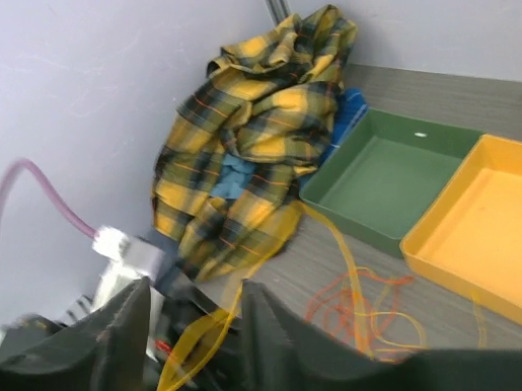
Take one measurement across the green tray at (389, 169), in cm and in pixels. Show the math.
Physical size ≈ 20.9 cm
Edge pixels: (345, 233), (418, 119)
Size in the image = √((418 − 345)² + (233 − 119)²) = 135 px
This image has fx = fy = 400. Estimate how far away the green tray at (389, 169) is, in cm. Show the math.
Depth = focal length × physical size / size in the image = 400 × 20.9 / 135 = 61.9 cm
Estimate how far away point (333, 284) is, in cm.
59.3
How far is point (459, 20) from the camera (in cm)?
61.1
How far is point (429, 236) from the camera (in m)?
0.550
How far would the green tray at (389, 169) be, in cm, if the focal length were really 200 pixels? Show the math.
Depth = focal length × physical size / size in the image = 200 × 20.9 / 135 = 31.0 cm
